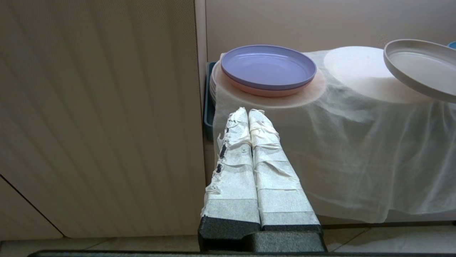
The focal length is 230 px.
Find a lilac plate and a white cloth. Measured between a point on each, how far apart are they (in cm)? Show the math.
Lilac plate: at (266, 67), depth ≈ 50.3 cm
White cloth: at (368, 145), depth ≈ 44.7 cm
Offset across the image ≈ 25.2 cm
Depth offset = 50.3 - 44.7 = 5.6 cm
Straight-line distance = √(offset across the image² + depth offset²) = √(25.2² + 5.6²) = 25.8 cm
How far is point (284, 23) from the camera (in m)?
0.646
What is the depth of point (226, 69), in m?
0.439
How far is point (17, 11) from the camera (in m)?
0.254
